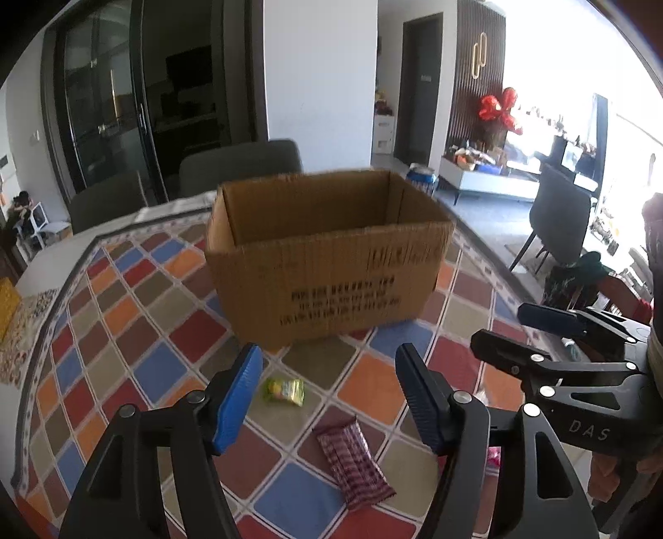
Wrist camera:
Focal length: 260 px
Of point (493,404) and point (163,108), the one nearer the lens is point (493,404).
Of point (483,316) and point (233,426), the one nearer the lens is point (233,426).
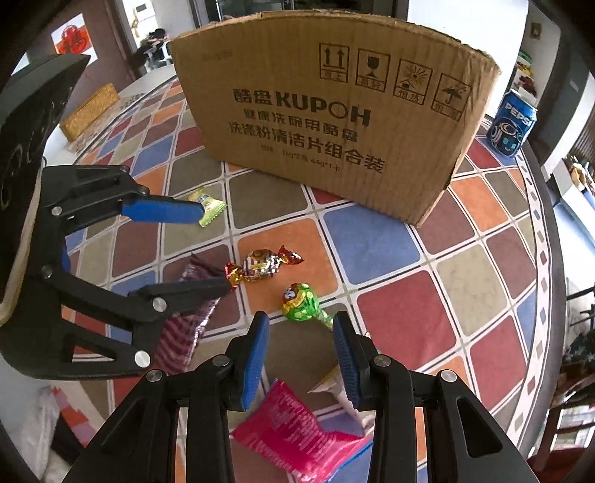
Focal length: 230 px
Of point (255,247) and point (374,388), the one nearer the lens is point (374,388).
Of point (282,121) and point (176,379), the one nearer the lens is point (176,379).
